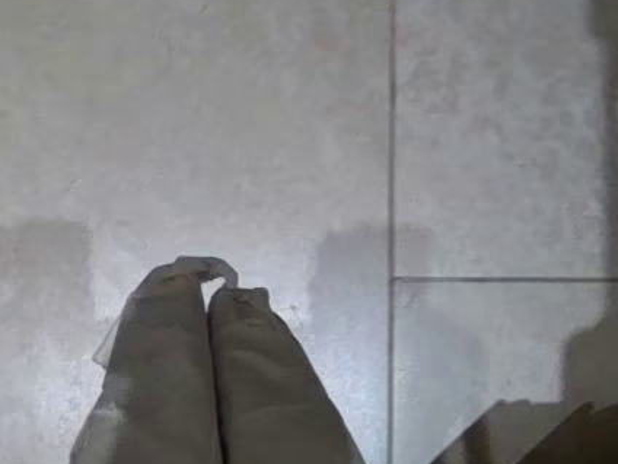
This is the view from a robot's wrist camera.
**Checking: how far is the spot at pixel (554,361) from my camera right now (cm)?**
71.0 cm

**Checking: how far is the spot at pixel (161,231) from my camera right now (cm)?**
69.1 cm

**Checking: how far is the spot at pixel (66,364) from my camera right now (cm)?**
67.1 cm

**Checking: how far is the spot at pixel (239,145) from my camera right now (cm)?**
70.5 cm

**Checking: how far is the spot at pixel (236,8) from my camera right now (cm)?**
71.6 cm

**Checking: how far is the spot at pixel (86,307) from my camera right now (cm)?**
67.8 cm

